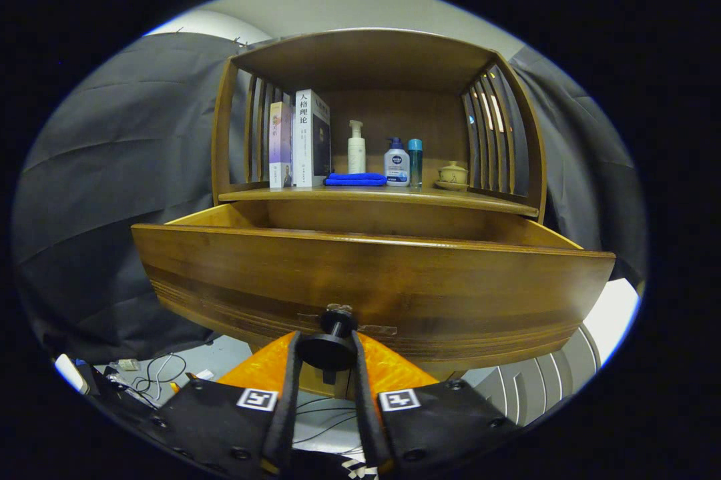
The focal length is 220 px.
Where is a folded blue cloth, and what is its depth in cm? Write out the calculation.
Pixel: (356, 179)
Opposite edges: (324, 179), (387, 179)
Apparent size = 387 - 324 = 63 px
Physical size ≈ 13.7 cm
Distance = focal length * physical size / apparent size = 220 * 13.7 / 63 = 47.8 cm
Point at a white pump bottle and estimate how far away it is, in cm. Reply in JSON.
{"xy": [356, 147], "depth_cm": 47.8}
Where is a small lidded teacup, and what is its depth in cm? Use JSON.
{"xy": [453, 174], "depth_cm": 43.4}
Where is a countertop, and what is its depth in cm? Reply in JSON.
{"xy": [313, 195], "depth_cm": 30.2}
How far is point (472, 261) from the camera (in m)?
0.113
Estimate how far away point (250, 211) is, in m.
0.415
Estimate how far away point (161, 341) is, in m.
0.723
